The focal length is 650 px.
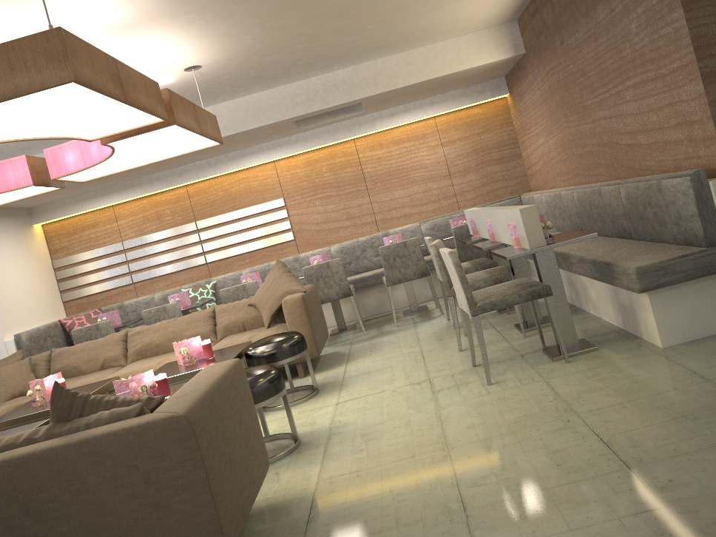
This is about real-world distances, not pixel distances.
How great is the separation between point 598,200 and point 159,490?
147 inches

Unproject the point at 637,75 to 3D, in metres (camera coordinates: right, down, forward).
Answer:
(1.70, -1.17, 3.88)

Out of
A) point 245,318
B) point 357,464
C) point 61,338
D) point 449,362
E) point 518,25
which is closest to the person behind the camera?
point 357,464

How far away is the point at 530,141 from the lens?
22.6 ft

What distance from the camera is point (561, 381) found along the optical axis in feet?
11.0

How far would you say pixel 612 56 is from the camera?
4.16 metres

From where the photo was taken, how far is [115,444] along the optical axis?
209cm

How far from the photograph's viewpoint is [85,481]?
2101 mm

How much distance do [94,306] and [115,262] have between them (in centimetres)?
58

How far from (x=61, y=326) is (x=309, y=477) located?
5.27 metres

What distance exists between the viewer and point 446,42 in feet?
20.0

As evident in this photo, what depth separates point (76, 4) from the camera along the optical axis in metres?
3.26

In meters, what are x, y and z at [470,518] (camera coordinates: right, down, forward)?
(0.37, 0.83, 2.25)

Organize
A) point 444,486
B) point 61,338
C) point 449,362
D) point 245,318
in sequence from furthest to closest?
point 61,338, point 245,318, point 449,362, point 444,486

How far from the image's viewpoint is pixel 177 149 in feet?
15.7

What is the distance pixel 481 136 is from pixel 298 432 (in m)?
4.76

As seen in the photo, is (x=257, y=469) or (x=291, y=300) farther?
(x=291, y=300)

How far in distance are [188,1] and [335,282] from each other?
123 inches

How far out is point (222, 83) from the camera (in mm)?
5533

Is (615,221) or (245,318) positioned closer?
(615,221)

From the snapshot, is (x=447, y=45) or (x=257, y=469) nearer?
(x=257, y=469)

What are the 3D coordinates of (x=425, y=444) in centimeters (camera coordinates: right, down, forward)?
(31, 79, 303)

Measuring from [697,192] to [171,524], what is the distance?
2.83 m
